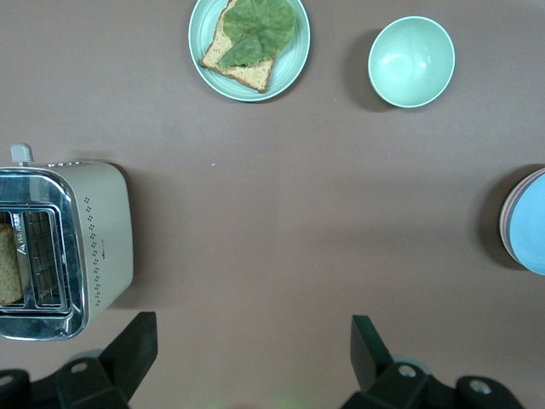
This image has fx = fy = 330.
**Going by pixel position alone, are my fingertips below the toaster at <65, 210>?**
Yes.

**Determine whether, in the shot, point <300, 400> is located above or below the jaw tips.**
In the shot, point <300, 400> is below the jaw tips.

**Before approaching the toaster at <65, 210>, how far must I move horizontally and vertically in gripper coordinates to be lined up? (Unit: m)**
It's 0.271m to the left and 0.034m up in the gripper's frame.

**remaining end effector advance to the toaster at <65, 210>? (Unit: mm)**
Still 278mm.

